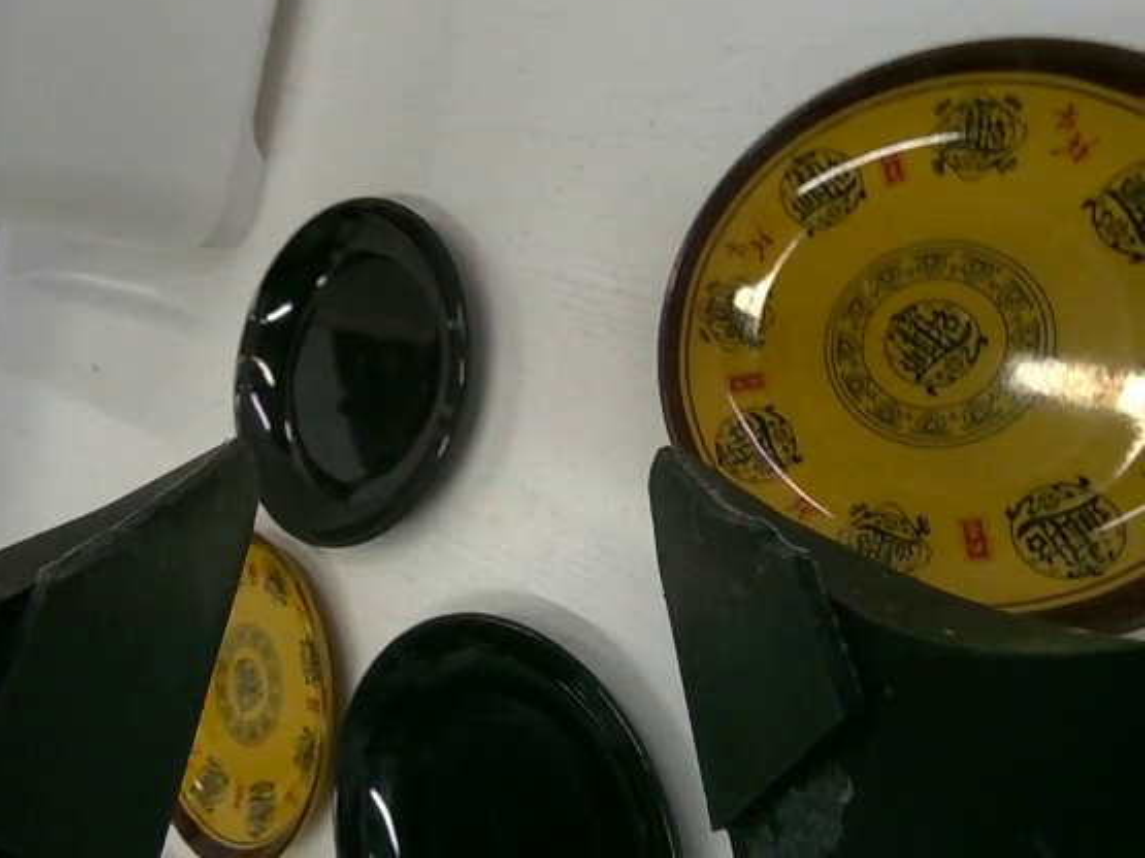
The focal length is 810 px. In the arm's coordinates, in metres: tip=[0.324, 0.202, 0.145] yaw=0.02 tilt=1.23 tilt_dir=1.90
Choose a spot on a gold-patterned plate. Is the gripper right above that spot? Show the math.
Gold-patterned plate: at (904, 326)
Going straight down, the gripper lands at: (737, 501)
Gap right in the picture ≈ 0.052 m
Gap up in the picture ≈ 0.044 m
Picture right, in the arm's axes = (cos(yaw), sin(yaw)) = (cos(0.02), sin(0.02)) = (1.000, 0.020)
Picture up, in the arm's axes = (-sin(yaw), cos(yaw)) = (-0.020, 1.000)
Move = gap right * picture right + gap up * picture up = 0.052 * (1.000, 0.020) + 0.044 * (-0.020, 1.000) = (0.051, 0.045) m
Target = tip + move = (0.324, 0.202) + (0.051, 0.045) = (0.375, 0.247) m
Distance to move = sqrt(0.051^2 + 0.045^2) = 0.068 m
Lined up (within 0.02 m)? 0.068 >= 0.02, so no
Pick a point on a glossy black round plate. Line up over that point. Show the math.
Glossy black round plate: at (487, 745)
Going straight down, the gripper lands at: (737, 501)
Gap right in the picture ≈ -0.098 m
Gap up in the picture ≈ -0.082 m
Picture right, in the arm's axes = (cos(yaw), sin(yaw)) = (cos(0.02), sin(0.02)) = (1.000, 0.020)
Picture up, in the arm's axes = (-sin(yaw), cos(yaw)) = (-0.020, 1.000)
Move = gap right * picture right + gap up * picture up = -0.098 * (1.000, 0.020) + (-0.082) * (-0.020, 1.000) = (-0.096, -0.084) m
Target = tip + move = (0.324, 0.202) + (-0.096, -0.084) = (0.228, 0.118) m
Distance to move = sqrt((-0.096)^2 + (-0.084)^2) = 0.128 m
Lined up before moving (within 0.02 m)? 0.128 >= 0.02, so no
